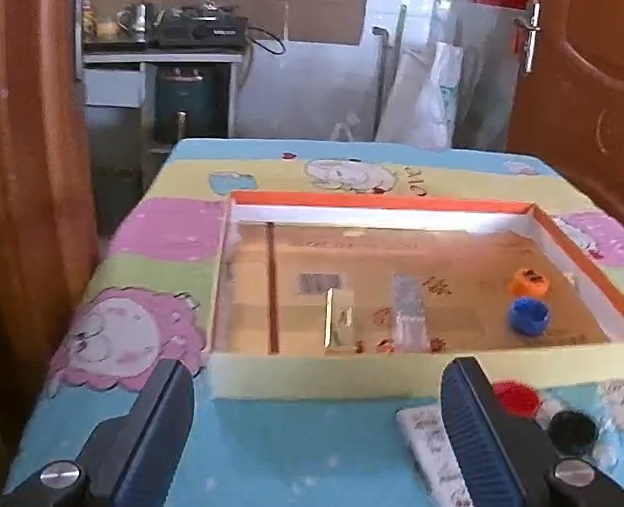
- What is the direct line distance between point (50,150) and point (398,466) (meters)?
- 0.286m.
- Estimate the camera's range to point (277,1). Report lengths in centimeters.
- 210.6cm.
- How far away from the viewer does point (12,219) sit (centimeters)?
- 28.1cm.
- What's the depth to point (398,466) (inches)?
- 10.0in.
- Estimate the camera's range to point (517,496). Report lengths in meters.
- 0.073m.
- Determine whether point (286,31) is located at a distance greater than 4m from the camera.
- No.
